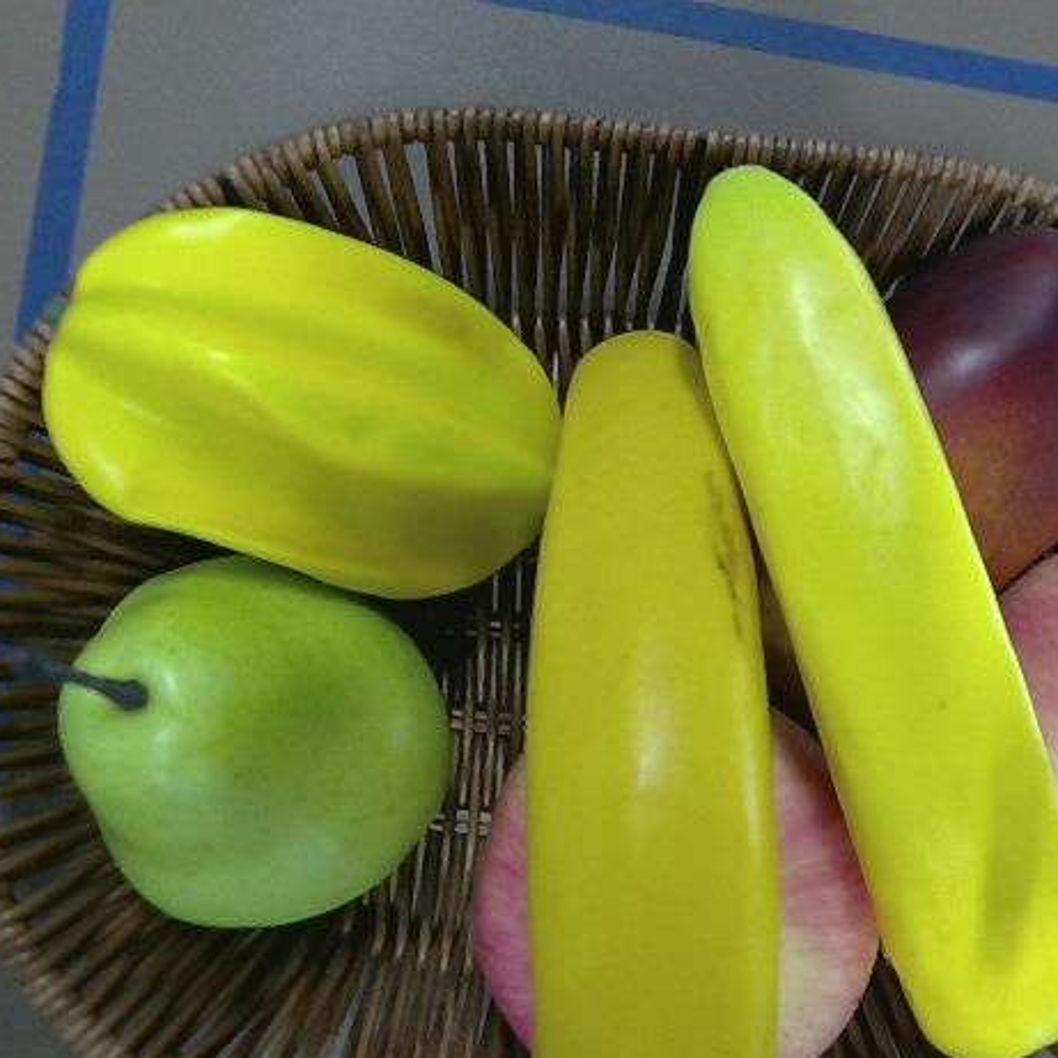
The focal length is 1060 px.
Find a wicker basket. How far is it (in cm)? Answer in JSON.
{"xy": [554, 214], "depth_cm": 24.9}
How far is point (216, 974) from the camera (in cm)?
23.5
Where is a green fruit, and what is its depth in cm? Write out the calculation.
Pixel: (274, 776)
Edges: (175, 571), (341, 902)
Apparent size = sqrt((341 - 175)**2 + (902 - 571)**2) = 370 px
Physical size ~ 7.0 cm
Distance from the camera = focal length * physical size / apparent size = 1060 * 7.0 / 370 = 20.1 cm
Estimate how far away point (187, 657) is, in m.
0.179
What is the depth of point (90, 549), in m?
0.236
